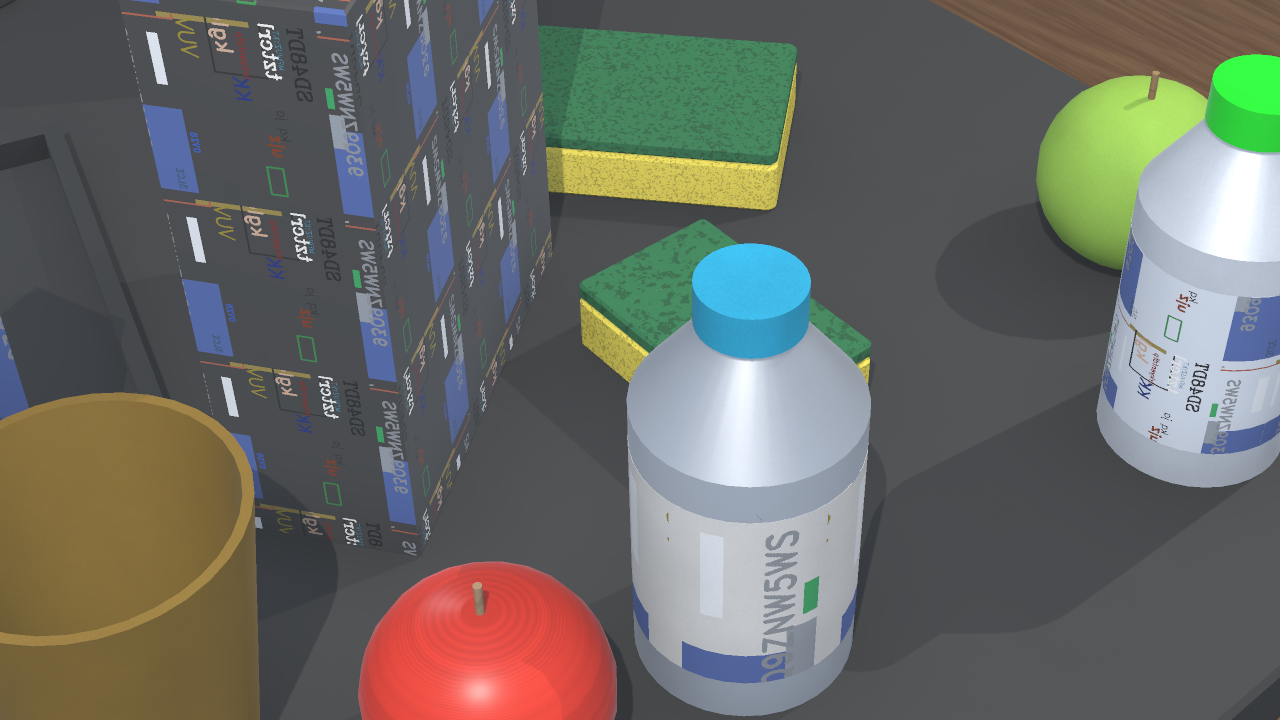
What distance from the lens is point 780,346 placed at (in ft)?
1.650

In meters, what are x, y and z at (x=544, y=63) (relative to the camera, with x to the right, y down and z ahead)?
(-0.037, -0.114, 0.771)

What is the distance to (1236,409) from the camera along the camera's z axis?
24.12 inches

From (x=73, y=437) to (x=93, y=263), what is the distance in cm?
18.6

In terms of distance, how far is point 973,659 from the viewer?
1.923 ft

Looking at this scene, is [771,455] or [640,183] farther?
[640,183]

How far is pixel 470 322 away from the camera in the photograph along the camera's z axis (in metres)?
0.635

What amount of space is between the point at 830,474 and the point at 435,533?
16.1 cm

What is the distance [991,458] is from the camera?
2.123ft

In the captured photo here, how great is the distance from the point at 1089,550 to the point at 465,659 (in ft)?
0.697

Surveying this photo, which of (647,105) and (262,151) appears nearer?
(262,151)

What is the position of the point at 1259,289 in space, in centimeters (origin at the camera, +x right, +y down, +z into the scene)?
(18.0, -2.0, 58.0)

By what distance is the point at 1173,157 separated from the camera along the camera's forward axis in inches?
23.21

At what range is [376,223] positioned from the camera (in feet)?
1.747

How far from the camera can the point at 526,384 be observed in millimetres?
677

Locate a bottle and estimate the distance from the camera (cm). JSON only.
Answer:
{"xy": [746, 492], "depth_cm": 51.1}

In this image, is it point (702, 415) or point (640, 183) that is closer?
point (702, 415)

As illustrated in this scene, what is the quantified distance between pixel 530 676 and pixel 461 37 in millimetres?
190
